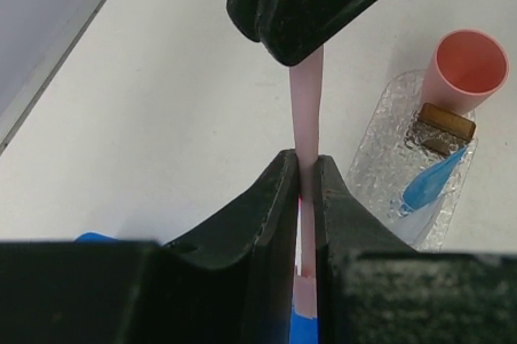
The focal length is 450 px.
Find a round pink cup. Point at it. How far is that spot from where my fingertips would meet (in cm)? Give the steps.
Where the fingertips would meet: pixel (306, 164), depth: about 14.9 cm
Round pink cup: pixel (469, 64), depth: about 51.0 cm
Forward = object depth - fingertip depth = 51.0 - 14.9 = 36.1 cm
Right of the fingertips: about 17.3 cm
Down from the fingertips: about -7.2 cm
Total distance = sqrt(forward^2 + right^2 + down^2) = sqrt(36.1^2 + 17.3^2 + (-7.2)^2) = 40.7 cm
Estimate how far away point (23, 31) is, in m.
0.544
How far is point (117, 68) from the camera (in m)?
0.563
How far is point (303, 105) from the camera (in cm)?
12.3
